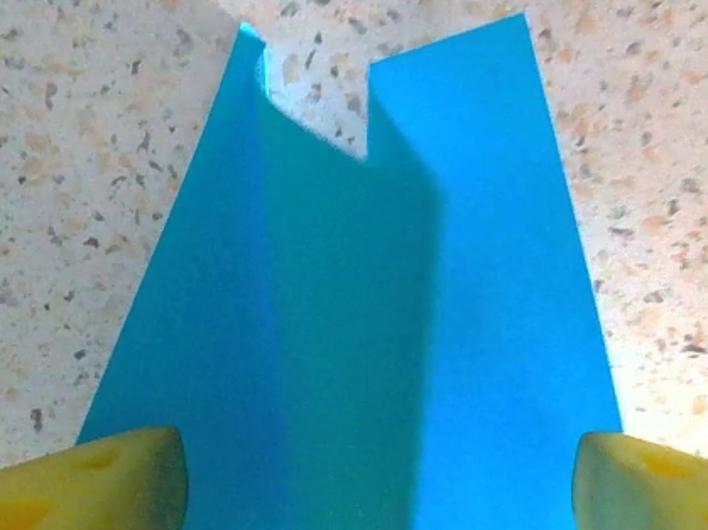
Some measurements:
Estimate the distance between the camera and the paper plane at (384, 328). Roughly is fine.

about 5in

